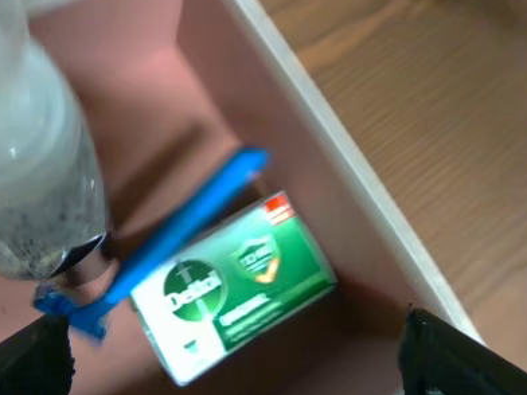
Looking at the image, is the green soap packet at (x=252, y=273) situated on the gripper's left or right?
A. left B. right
B.
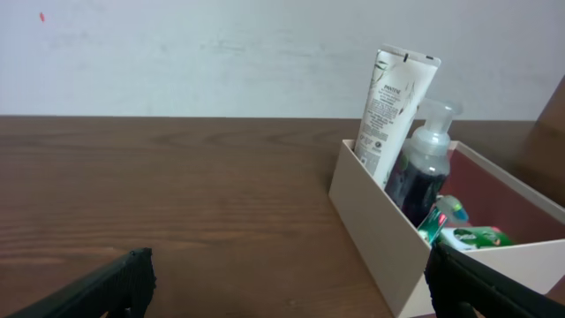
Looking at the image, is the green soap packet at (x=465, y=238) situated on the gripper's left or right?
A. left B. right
B.
